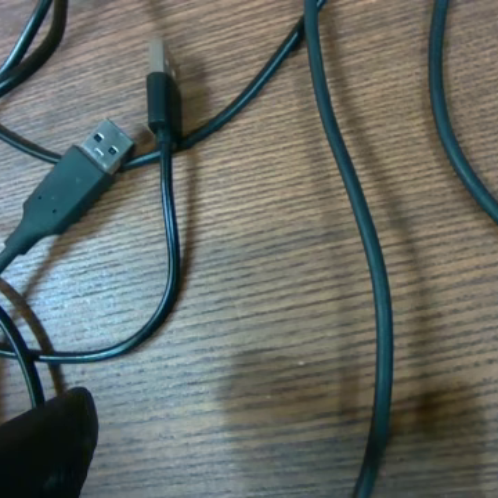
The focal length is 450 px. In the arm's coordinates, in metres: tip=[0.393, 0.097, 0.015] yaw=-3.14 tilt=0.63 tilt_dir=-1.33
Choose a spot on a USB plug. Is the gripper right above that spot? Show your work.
USB plug: at (100, 144)
Spot straight below the gripper: (331, 395)
Error right in the picture ≈ -0.069 m
Error up in the picture ≈ 0.072 m
Picture right, in the arm's axes = (cos(yaw), sin(yaw)) = (cos(-3.14), sin(-3.14)) = (-1.000, -0.002)
Picture up, in the arm's axes = (-sin(yaw), cos(yaw)) = (0.002, -1.000)
Move = error right * picture right + error up * picture up = -0.069 * (-1.000, -0.002) + 0.072 * (0.002, -1.000) = (0.069, -0.072) m
Target = tip + move = (0.393, 0.097) + (0.069, -0.072) = (0.462, 0.025) m
Length of the move = sqrt(0.069^2 + (-0.072)^2) = 0.100 m
Lined up (within 0.02 m)? 0.100 >= 0.02, so no
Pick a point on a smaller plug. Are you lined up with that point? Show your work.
Smaller plug: at (157, 83)
Spot straight below the gripper: (331, 395)
Error right in the picture ≈ -0.050 m
Error up in the picture ≈ 0.088 m
Picture right, in the arm's axes = (cos(yaw), sin(yaw)) = (cos(-3.14), sin(-3.14)) = (-1.000, -0.002)
Picture up, in the arm's axes = (-sin(yaw), cos(yaw)) = (0.002, -1.000)
Move = error right * picture right + error up * picture up = -0.050 * (-1.000, -0.002) + 0.088 * (0.002, -1.000) = (0.050, -0.088) m
Target = tip + move = (0.393, 0.097) + (0.050, -0.088) = (0.443, 0.009) m
Length of the move = sqrt(0.050^2 + (-0.088)^2) = 0.101 m
Lined up (within 0.02 m)? 0.101 >= 0.02, so no
